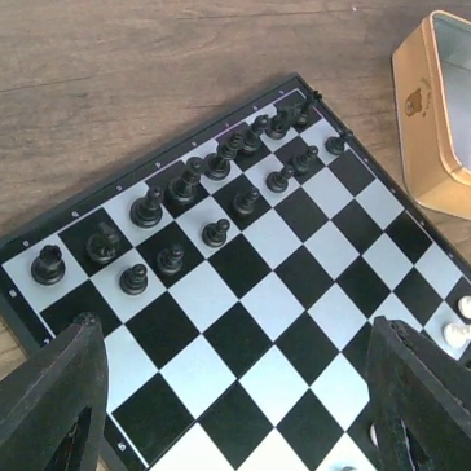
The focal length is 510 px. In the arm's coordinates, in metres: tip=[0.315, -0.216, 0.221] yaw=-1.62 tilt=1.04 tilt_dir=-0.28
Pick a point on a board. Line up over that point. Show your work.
Board: at (237, 353)
Going straight down, the gripper lands at: (93, 434)
Offset right in the picture ≈ 0.074 m
Offset up in the picture ≈ 0.043 m
Picture right, in the arm's axes = (cos(yaw), sin(yaw)) = (cos(-1.62), sin(-1.62)) = (-0.049, -0.999)
Picture up, in the arm's axes = (-sin(yaw), cos(yaw)) = (0.999, -0.049)
Move = offset right · picture right + offset up · picture up = 0.074 · (-0.049, -0.999) + 0.043 · (0.999, -0.049) = (0.039, -0.076) m
Target = tip + move = (0.315, -0.216) + (0.039, -0.076) = (0.354, -0.292) m
Distance to move = √(0.039² + (-0.076)²) = 0.085 m
Lined up to begin with (within 0.02 m)? 0.085 ≥ 0.02, so no
